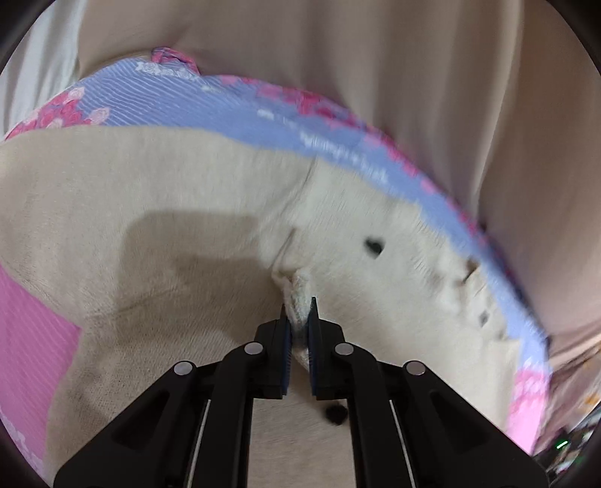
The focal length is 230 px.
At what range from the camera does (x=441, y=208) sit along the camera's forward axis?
320mm

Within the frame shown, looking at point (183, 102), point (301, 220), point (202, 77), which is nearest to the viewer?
point (301, 220)

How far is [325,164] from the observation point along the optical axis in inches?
7.10

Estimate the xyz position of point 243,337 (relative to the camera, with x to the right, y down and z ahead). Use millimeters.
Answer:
(-30, 50, 113)

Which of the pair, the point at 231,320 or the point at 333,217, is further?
the point at 333,217

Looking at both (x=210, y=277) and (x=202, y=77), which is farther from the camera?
(x=202, y=77)

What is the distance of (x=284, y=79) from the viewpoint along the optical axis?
0.936ft

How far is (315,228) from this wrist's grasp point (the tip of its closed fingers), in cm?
5.4

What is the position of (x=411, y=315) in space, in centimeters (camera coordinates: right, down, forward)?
(9.1, 5.9, 16.6)

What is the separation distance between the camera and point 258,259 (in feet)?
0.44

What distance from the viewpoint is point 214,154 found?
153mm

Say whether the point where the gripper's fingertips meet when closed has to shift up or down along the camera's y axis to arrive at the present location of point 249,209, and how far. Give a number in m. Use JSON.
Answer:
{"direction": "up", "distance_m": 0.057}

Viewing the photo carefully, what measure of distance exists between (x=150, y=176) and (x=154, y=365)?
0.12m

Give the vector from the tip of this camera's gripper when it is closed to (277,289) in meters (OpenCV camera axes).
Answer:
(-0.013, -0.008, 0.003)

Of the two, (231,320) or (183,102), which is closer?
(231,320)

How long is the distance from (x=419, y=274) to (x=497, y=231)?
0.32m

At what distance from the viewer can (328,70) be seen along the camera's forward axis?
0.839 ft

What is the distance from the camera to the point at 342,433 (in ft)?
0.34

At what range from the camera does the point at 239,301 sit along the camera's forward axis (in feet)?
0.40

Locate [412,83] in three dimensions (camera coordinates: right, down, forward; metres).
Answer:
(0.151, -0.216, 0.226)

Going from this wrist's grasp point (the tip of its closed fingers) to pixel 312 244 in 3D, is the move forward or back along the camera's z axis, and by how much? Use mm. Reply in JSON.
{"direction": "forward", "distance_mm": 23}

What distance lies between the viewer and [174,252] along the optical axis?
0.381 feet

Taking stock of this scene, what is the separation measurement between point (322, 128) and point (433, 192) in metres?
0.21

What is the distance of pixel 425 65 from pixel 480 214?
289 mm

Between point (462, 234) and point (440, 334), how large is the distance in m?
0.23

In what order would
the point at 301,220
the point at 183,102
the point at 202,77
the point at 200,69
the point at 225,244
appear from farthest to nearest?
the point at 200,69, the point at 202,77, the point at 183,102, the point at 301,220, the point at 225,244

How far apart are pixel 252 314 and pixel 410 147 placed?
1.154ft
